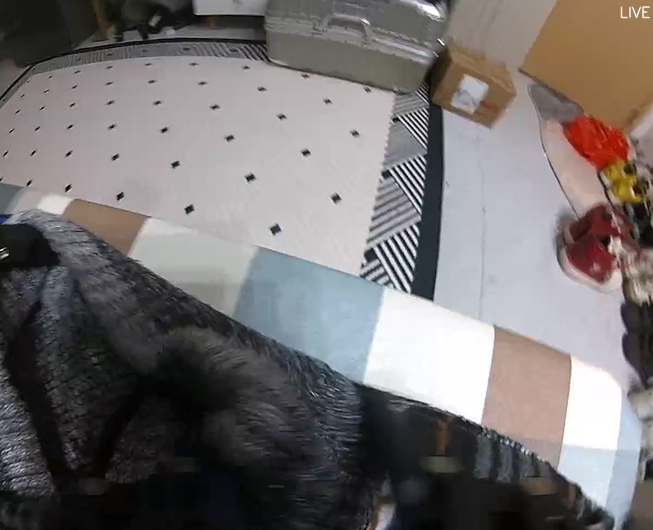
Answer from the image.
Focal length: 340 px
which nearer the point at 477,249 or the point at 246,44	the point at 477,249
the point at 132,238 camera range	16.8cm
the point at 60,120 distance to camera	74.5cm
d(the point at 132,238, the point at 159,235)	1.7cm
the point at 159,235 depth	17.1cm
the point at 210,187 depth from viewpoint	66.7cm
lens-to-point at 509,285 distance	67.3cm
